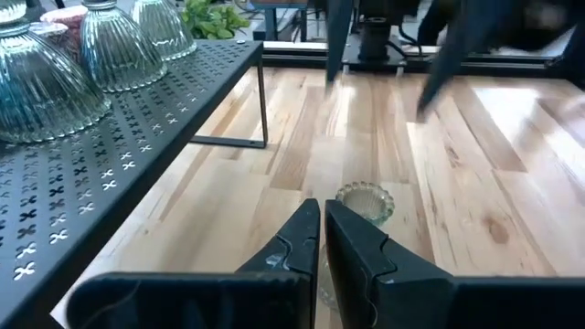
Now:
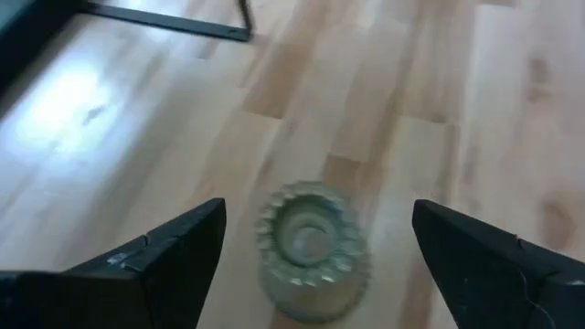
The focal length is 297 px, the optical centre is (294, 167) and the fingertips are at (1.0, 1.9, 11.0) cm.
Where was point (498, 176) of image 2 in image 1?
[452, 209]
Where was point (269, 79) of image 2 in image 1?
[285, 168]
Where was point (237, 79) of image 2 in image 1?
[262, 170]
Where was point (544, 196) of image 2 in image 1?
[482, 216]
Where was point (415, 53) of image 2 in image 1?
[378, 148]
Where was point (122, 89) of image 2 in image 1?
[173, 181]
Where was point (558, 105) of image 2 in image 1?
[471, 169]
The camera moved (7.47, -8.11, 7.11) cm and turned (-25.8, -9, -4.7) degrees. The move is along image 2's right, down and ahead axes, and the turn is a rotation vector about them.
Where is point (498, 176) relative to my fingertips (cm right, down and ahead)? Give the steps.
Same point in image 1: (452, 209)
Lens distortion: small
Without the rotation = (452, 209) rotated by (25.8, 9, 4.7) degrees = (526, 86)
Disparity in y = 86 - 176 = -90 px
Pixels from centre = 86 - 167 = -81 px
Depth = (focal length × move down - pixels from centre × move ahead) / disparity = (297 × (-8.11) - (-81) × 7.11) / (-90) = (-2408.67 - (-575.91)) / (-90) = -1832.76 / (-90) = 20.4 cm
Right of the camera ≈ 14.2 cm
Down from the camera ≈ 0.6 cm
From the fingertips = (right, down, depth) - fingertips = (14.2, 0.6, 20.4) - (1.0, 1.9, 11.0) = (13.2, -1.3, 9.4) cm
Between the fingers? no
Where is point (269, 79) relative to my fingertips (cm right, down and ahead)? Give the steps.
Same point in image 1: (285, 168)
Lens distortion: small
Without the rotation = (285, 168) rotated by (25.8, 9, 4.7) degrees = (340, 25)
Disparity in x = 340 - 269 = 71 px
Pixels from centre = 340 - 294 = 46 px
Depth = (focal length × move right - pixels from centre × move ahead) / disparity = (297 × 7.47 - 46 × 7.11) / 71 = (2218.59 - 327.06) / 71 = 1891.53 / 71 = 26.6 cm
Right of the camera = (x - centre x) × depth / focal length = (269 - 294) × 26.6 / 297 = -2.2 cm
Down from the camera = (y - centre y) × depth / focal length = (79 - 167) × 26.6 / 297 = -7.9 cm
From the fingertips = (right, down, depth) - fingertips = (-2.2, -7.9, 26.6) - (1.0, 1.9, 11.0) = (-3.2, -9.8, 15.6) cm
Between the fingers? no
